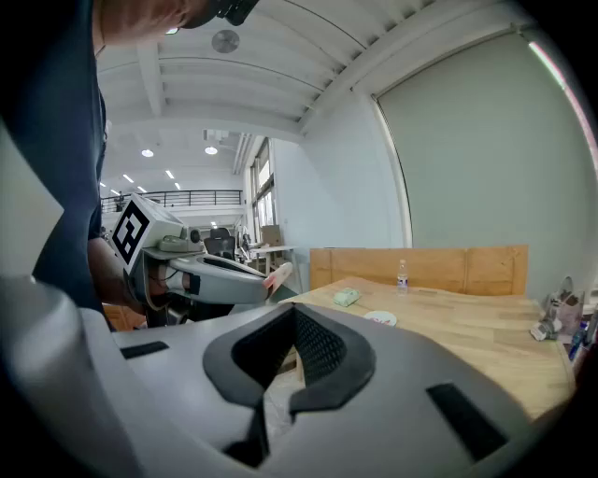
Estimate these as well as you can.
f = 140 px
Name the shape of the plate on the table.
Round.
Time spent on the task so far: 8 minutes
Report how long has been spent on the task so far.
8 minutes.
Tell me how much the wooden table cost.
Can't tell from the photo.
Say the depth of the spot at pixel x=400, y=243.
Approx. 0.97 m
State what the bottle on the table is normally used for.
It is normally used for holding something to drink.
